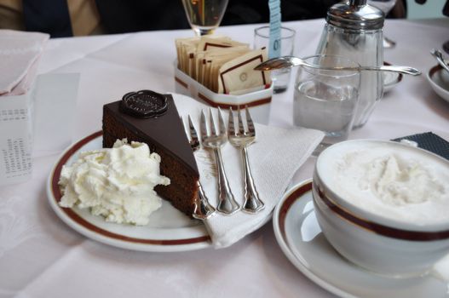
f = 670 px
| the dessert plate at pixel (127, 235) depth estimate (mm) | 466 |
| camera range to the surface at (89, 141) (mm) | 577 |
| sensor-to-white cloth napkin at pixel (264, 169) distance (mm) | 535 |
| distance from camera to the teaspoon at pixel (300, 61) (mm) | 583 |
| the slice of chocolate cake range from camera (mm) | 529 |
